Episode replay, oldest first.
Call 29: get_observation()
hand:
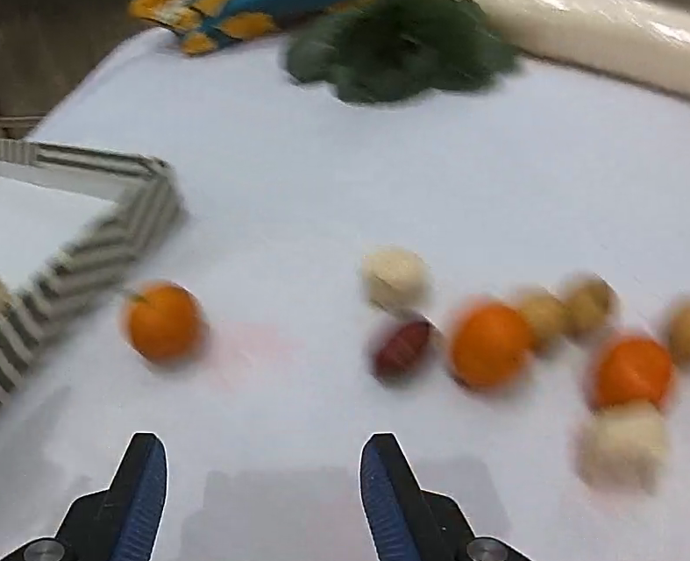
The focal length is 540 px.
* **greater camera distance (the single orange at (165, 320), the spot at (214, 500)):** The single orange at (165, 320)
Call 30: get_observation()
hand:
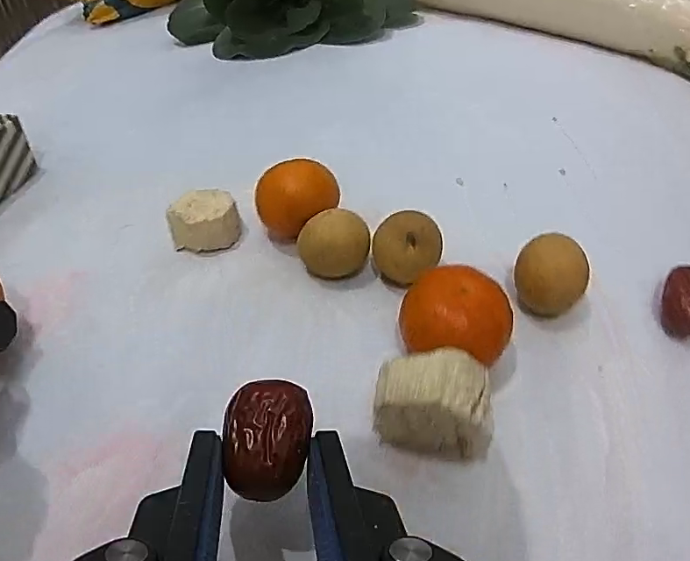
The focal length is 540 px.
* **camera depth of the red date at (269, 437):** 0.111 m
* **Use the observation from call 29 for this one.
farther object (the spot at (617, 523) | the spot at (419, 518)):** The spot at (617, 523)
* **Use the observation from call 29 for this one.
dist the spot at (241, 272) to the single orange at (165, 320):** 0.059 m
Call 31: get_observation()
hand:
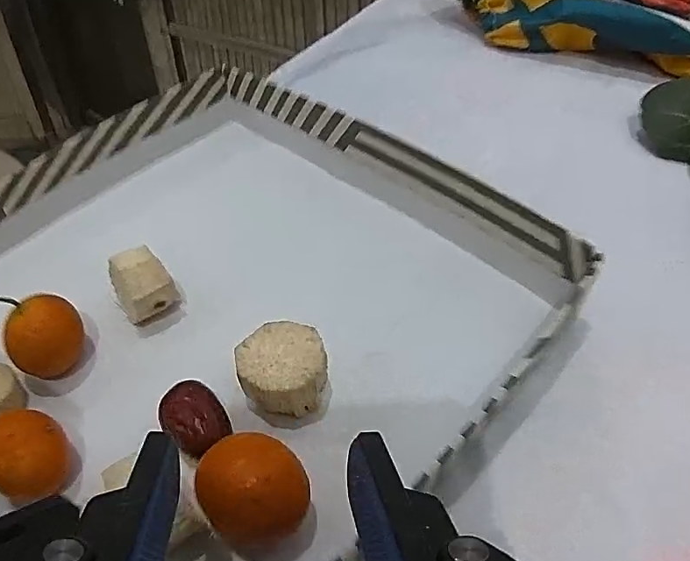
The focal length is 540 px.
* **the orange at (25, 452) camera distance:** 0.138 m
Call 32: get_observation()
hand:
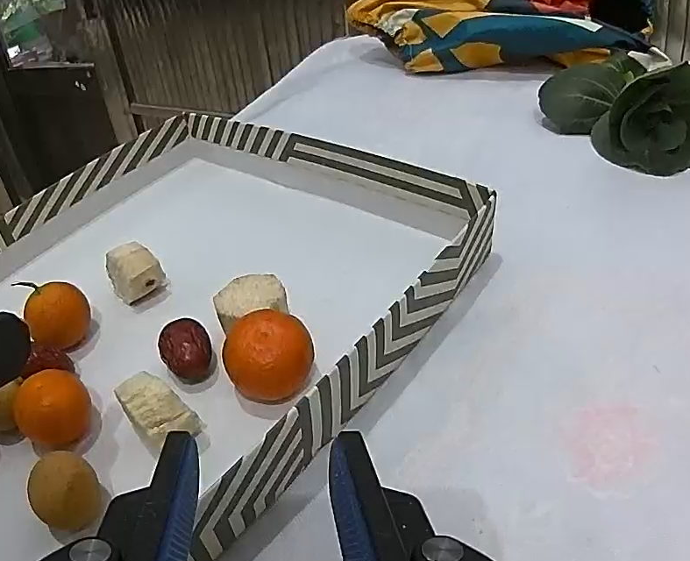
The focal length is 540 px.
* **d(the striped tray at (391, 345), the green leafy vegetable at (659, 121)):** 0.298 m
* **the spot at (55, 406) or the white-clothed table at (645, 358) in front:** The spot at (55, 406)
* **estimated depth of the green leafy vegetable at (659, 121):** 0.340 m
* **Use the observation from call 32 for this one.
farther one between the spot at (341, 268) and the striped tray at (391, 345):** The spot at (341, 268)
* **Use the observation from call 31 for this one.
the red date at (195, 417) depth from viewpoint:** 0.159 m
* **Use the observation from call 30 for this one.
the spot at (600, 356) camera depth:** 0.166 m
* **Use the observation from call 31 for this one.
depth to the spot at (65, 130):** 1.773 m
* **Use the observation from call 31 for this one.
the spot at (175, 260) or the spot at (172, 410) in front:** The spot at (172, 410)
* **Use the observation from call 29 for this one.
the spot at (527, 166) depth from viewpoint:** 0.298 m
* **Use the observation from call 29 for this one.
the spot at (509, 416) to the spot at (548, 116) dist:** 0.234 m
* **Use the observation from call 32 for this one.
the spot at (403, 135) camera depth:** 0.375 m
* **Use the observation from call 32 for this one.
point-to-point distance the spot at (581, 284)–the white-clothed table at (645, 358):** 0.051 m
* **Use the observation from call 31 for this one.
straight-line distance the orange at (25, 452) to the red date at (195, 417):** 0.056 m
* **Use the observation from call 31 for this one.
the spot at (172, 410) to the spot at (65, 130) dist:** 1.980 m
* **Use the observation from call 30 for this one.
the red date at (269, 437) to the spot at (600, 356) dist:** 0.117 m
